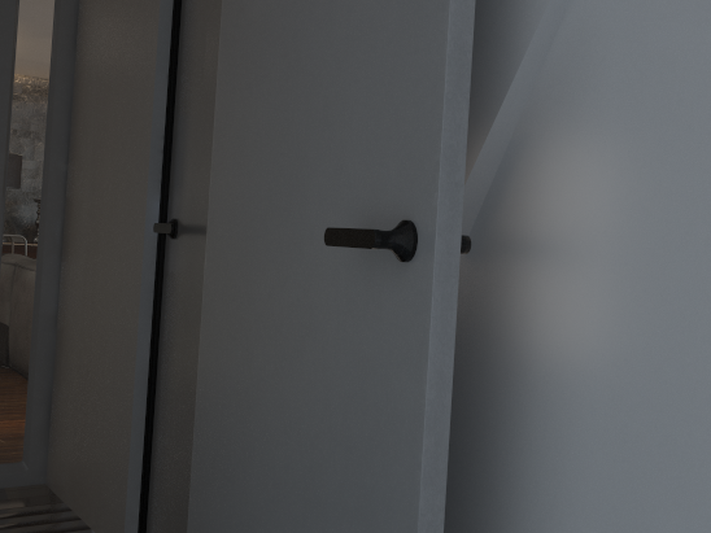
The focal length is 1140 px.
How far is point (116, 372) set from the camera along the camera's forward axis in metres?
3.69

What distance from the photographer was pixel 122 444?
141 inches

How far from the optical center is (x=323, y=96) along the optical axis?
75.2 inches

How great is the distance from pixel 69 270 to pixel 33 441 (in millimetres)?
655

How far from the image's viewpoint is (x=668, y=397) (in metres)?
1.37

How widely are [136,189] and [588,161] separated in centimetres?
227

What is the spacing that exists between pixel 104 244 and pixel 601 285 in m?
2.66

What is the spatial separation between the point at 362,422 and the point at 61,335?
2.87 m

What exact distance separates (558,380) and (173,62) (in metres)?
2.19

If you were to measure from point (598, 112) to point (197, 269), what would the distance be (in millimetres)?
1861

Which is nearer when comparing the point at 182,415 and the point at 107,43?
the point at 182,415

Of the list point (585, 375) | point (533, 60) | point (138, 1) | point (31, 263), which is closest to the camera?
point (585, 375)

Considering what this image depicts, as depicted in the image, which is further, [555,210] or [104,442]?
[104,442]

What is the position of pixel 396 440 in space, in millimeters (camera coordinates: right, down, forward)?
(59, 244, 1629)

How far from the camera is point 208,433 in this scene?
2.33 metres

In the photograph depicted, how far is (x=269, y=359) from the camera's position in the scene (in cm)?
207

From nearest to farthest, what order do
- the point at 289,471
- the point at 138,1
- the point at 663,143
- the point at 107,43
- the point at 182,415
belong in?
the point at 663,143, the point at 289,471, the point at 182,415, the point at 138,1, the point at 107,43

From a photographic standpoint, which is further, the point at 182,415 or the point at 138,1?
the point at 138,1

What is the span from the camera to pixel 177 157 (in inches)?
135

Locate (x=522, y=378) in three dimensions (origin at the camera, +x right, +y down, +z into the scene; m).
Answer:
(0.24, 0.16, 1.66)

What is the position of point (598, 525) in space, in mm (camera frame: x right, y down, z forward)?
(318, 343, 1485)

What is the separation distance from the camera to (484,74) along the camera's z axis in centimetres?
171

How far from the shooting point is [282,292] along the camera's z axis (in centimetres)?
203
